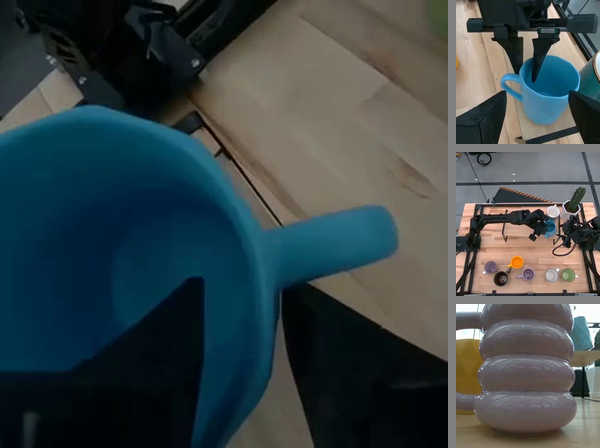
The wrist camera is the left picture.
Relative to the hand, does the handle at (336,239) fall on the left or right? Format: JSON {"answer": "right"}
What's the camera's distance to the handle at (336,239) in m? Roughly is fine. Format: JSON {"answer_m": 0.10}
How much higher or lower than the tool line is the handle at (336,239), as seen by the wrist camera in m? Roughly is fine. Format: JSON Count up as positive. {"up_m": 0.02}
